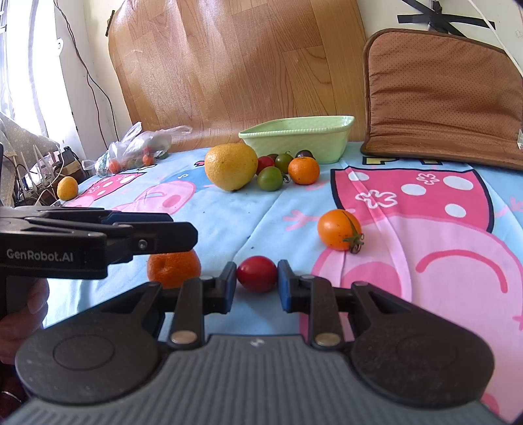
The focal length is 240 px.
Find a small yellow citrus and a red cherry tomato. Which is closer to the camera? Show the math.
Small yellow citrus: pixel (67, 187), depth ≈ 48.0 cm
Red cherry tomato: pixel (257, 273), depth ≈ 13.5 cm
Depths: 13.5 < 48.0
Answer: red cherry tomato
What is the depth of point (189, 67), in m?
0.53
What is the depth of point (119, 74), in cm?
64.1
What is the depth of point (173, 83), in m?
0.58
